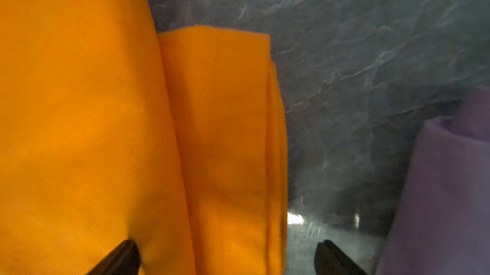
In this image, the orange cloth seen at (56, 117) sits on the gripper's left.
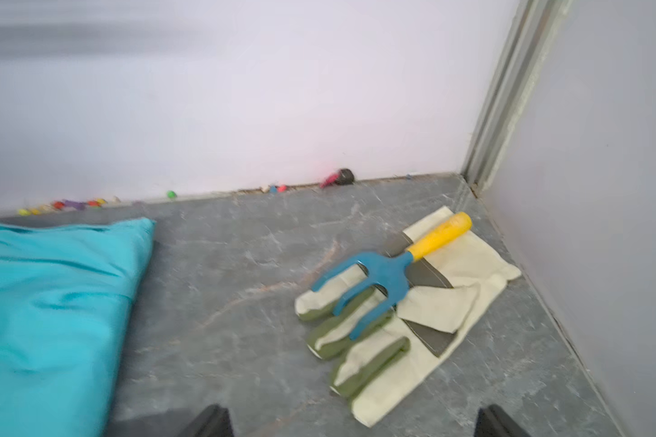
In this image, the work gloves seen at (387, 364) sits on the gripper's right.
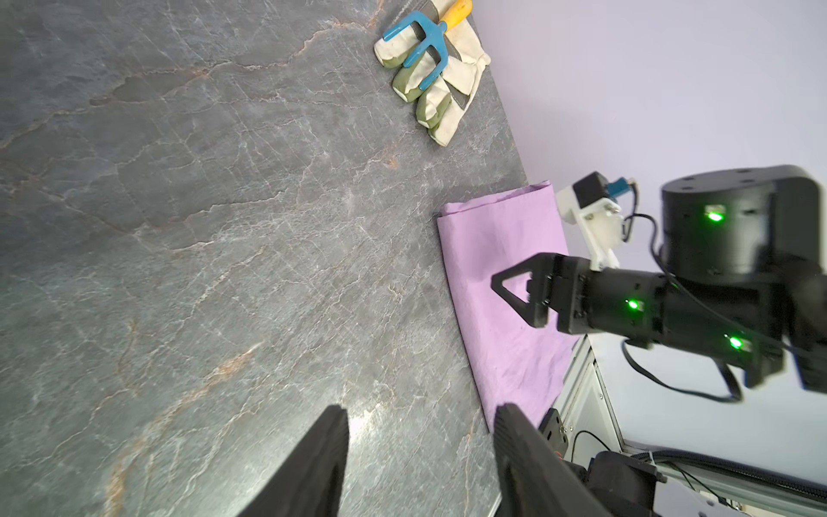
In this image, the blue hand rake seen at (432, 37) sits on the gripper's right.
